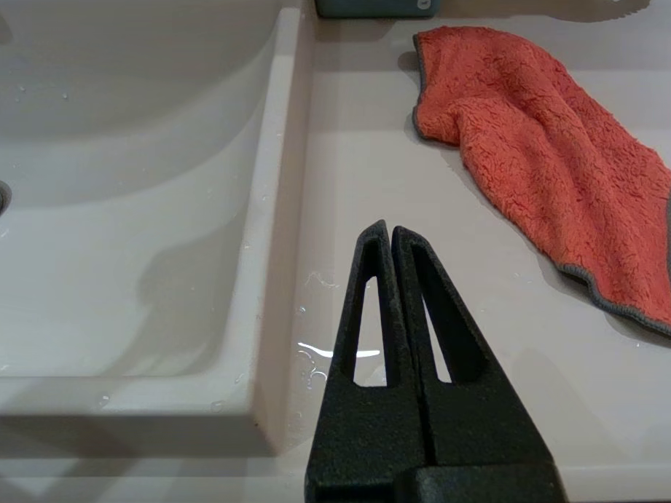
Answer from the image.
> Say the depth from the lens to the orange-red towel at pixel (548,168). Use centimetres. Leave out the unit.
29
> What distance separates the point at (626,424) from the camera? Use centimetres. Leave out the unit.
21
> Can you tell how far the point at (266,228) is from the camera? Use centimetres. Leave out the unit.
24
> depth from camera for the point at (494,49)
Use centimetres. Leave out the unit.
34
